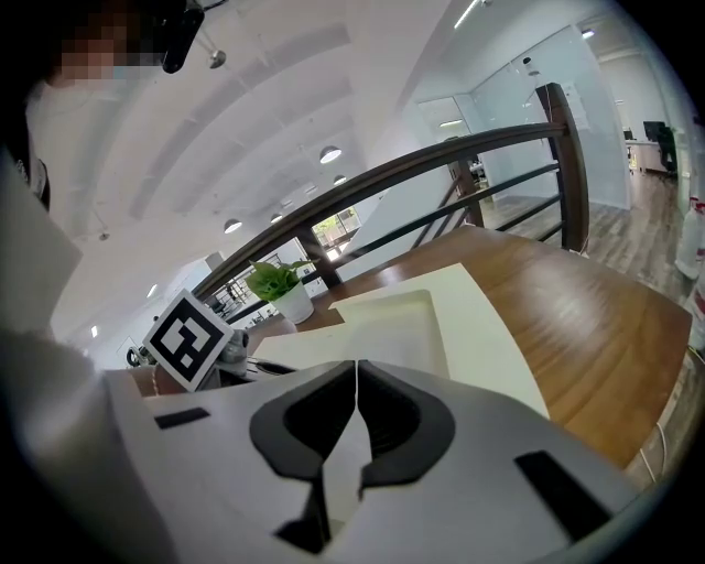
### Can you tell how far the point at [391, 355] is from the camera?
219 mm

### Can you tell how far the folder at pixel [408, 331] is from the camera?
243 mm

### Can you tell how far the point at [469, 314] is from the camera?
147 mm

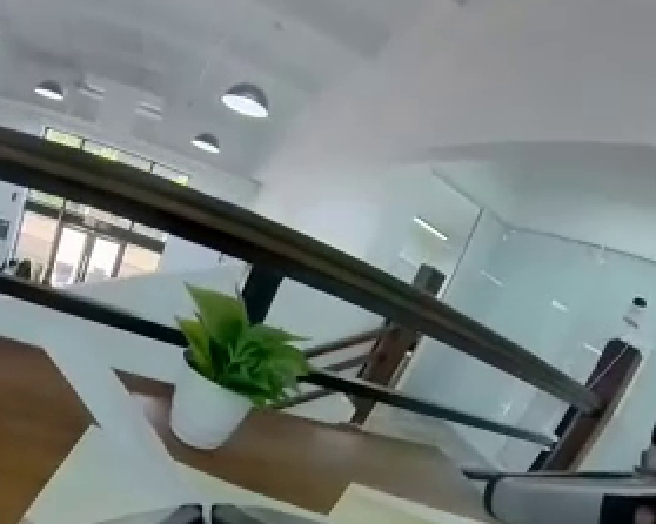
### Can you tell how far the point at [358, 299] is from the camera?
675 mm

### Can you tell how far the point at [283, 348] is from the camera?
386 mm

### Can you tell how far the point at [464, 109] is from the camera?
2820 mm

